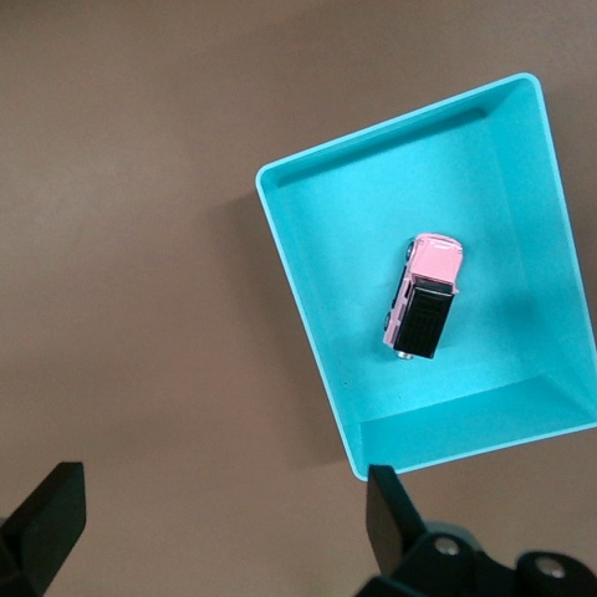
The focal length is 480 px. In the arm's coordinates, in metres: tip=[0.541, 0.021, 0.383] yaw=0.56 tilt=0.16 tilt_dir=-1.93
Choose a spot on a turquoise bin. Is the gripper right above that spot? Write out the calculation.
Turquoise bin: pixel (300, 289)
Spot straight below the gripper: (292, 281)
Error right in the image ≈ 0.011 m
Error up in the image ≈ 0.005 m
Image right, in the arm's axes = (cos(yaw), sin(yaw)) = (cos(0.56), sin(0.56)) = (0.847, 0.531)
Image up, in the arm's axes = (-sin(yaw), cos(yaw)) = (-0.531, 0.847)
Move = error right × image right + error up × image up = 0.011 × (0.847, 0.531) + 0.005 × (-0.531, 0.847) = (0.007, 0.010) m
Target = tip + move = (0.541, 0.021) + (0.007, 0.010) = (0.548, 0.031) m
Distance to move = √(0.007² + 0.010²) = 0.012 m
Lined up (within 0.02 m)? 0.012 < 0.02, so yes
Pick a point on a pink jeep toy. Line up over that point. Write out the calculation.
Pink jeep toy: pixel (424, 296)
Spot straight below the gripper: (292, 281)
Error right in the image ≈ 0.134 m
Error up in the image ≈ -0.006 m
Image right, in the arm's axes = (cos(yaw), sin(yaw)) = (cos(0.56), sin(0.56)) = (0.847, 0.531)
Image up, in the arm's axes = (-sin(yaw), cos(yaw)) = (-0.531, 0.847)
Move = error right × image right + error up × image up = 0.134 × (0.847, 0.531) + (-0.006) × (-0.531, 0.847) = (0.117, 0.066) m
Target = tip + move = (0.541, 0.021) + (0.117, 0.066) = (0.658, 0.087) m
Distance to move = √(0.117² + 0.066²) = 0.134 m
Already lined up (within 0.02 m)? 0.134 ≥ 0.02, so no
